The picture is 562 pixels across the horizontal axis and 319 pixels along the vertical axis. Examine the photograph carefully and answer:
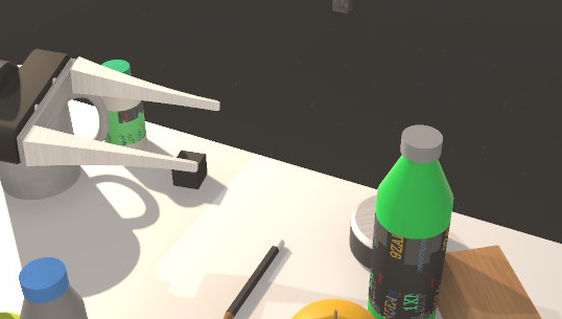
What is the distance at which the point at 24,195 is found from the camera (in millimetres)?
777

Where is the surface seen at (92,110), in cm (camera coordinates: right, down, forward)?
(-22.1, -5.8, 91.0)

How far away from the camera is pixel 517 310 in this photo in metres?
0.578

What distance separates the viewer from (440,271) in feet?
1.988

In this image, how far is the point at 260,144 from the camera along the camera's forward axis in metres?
2.307

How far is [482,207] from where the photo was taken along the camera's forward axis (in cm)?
206.4

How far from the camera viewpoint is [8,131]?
1.784ft

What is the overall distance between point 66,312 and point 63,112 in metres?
0.274

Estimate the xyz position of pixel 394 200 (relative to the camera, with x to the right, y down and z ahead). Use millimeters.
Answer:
(84, 30, 562)

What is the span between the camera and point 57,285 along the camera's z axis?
519 mm

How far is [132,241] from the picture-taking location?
73.0 centimetres

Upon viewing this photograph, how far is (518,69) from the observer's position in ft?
8.725

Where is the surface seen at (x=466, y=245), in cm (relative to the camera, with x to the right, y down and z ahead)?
(17.7, 8.2, 71.9)
